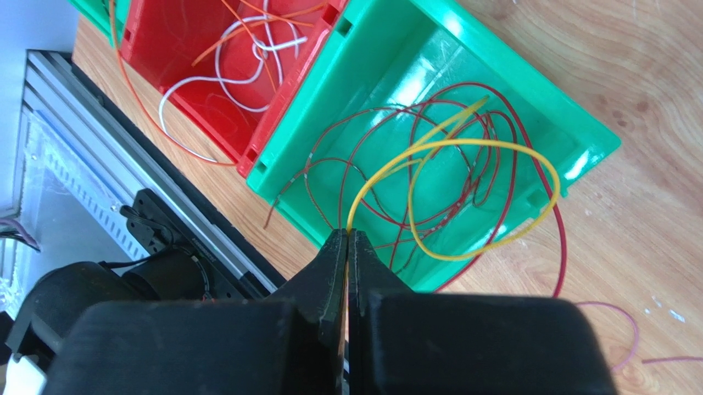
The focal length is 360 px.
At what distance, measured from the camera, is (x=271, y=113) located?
18.9 cm

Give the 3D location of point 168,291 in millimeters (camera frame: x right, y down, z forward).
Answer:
(-164, 88, 325)

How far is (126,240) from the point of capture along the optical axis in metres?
0.42

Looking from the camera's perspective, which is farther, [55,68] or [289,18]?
[55,68]

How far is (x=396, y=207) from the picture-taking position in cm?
25.9

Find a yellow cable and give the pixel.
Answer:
[484,142]

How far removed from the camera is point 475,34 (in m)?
0.14

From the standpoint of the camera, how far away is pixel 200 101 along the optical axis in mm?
271

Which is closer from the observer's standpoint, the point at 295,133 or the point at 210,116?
the point at 295,133

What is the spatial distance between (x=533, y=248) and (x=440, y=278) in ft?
0.30

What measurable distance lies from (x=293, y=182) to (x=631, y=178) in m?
0.20

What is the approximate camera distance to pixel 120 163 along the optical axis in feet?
1.28

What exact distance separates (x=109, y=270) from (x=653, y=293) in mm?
394

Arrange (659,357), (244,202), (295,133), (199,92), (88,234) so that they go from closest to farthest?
(295,133), (659,357), (199,92), (244,202), (88,234)

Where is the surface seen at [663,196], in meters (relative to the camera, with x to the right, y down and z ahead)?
(0.172, 0.000, 0.190)

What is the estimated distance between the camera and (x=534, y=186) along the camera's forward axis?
0.14m

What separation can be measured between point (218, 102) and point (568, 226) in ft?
0.87

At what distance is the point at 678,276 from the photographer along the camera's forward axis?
0.20 meters
